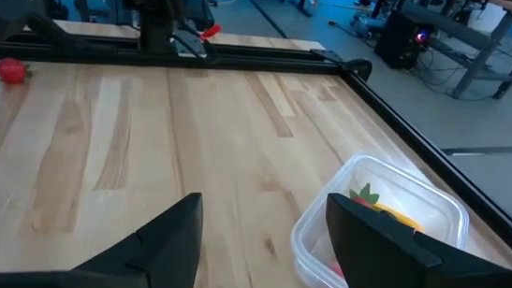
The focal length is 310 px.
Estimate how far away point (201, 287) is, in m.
0.246
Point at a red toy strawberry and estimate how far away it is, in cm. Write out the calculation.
Position in the image: (13, 70)
Edges: (14, 59), (14, 83)
Apparent size = 83 - 59 = 24 px
Real size ≈ 3.3 cm
Depth = focal length * real size / apparent size = 310 * 3.3 / 24 = 42.6 cm
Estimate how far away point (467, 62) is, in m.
2.927
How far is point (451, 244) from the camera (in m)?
0.261
